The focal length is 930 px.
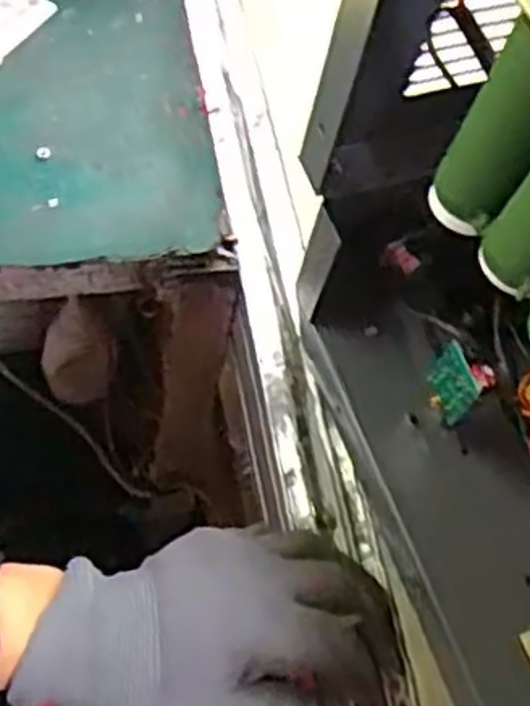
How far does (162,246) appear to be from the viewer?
49.7 centimetres

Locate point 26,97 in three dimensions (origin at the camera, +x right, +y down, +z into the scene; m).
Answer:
(-0.141, -0.151, 0.533)

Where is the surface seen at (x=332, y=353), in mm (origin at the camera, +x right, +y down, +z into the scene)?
(35, -1, 495)

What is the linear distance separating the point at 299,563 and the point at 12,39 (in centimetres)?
37.1

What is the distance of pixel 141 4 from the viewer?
584 mm

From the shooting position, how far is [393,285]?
0.483 metres

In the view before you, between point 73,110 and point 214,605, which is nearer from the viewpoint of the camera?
point 214,605

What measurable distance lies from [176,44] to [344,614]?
34.9 centimetres

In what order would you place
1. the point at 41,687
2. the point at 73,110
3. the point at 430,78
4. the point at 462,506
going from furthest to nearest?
the point at 73,110 > the point at 462,506 > the point at 430,78 > the point at 41,687

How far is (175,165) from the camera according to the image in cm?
53.5

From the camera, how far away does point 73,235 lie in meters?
0.490

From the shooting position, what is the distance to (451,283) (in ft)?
1.586

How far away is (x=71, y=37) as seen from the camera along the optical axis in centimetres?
56.7

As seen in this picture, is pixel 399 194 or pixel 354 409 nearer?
pixel 399 194

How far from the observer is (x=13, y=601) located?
39.3cm

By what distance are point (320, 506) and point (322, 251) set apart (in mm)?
128

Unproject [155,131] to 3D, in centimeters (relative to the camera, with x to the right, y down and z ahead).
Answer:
(-6.5, -13.1, 54.0)

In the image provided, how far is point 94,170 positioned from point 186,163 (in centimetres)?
5.7

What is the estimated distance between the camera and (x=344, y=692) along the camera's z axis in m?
0.431

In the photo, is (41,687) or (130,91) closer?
(41,687)

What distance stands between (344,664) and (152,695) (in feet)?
0.278

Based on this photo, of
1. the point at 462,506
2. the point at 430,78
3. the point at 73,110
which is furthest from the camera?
the point at 73,110

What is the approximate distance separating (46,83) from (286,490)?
0.907 feet
